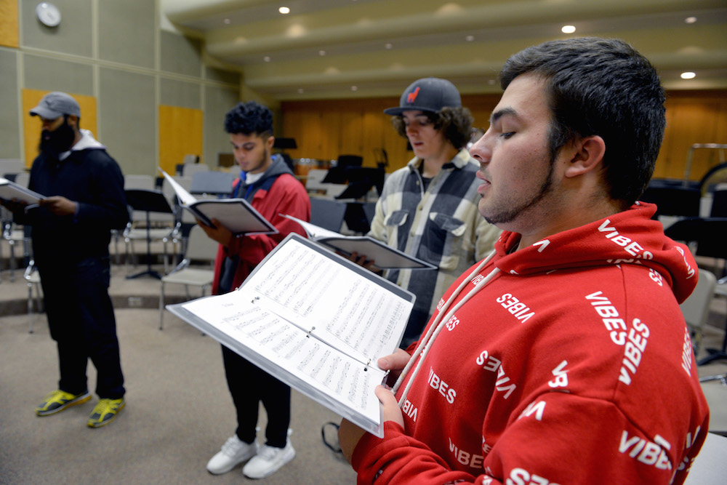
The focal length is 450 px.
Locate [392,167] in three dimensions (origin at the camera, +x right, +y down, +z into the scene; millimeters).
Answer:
(907, -2305, 13906)

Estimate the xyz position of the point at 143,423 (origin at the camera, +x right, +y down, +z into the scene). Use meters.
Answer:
(-1.20, 0.99, 2.46)

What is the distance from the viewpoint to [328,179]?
629 centimetres

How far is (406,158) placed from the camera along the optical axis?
13578 millimetres

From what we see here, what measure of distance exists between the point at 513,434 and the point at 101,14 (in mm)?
12257

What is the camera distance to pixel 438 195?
1672 millimetres

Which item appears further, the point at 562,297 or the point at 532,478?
the point at 562,297

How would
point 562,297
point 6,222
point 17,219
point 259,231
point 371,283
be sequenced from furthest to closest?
point 6,222 > point 17,219 > point 259,231 > point 371,283 > point 562,297

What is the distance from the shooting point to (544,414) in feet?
1.57

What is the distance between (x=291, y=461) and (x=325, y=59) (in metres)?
11.2

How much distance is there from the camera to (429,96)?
1675 mm

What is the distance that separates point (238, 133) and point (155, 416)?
1692 millimetres

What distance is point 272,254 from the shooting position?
3.04ft

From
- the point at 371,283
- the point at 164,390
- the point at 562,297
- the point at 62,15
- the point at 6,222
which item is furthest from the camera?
the point at 62,15

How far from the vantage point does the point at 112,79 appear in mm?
10406

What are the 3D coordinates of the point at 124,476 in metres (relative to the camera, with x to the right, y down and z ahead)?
(-1.09, 1.07, 2.06)

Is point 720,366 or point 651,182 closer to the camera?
point 720,366

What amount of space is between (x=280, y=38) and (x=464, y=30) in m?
4.19

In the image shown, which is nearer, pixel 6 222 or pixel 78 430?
pixel 78 430

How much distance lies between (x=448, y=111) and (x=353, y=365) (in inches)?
46.3

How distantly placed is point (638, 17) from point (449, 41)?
3.46 metres

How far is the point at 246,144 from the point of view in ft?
6.37

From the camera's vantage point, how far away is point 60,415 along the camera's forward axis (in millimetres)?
2488
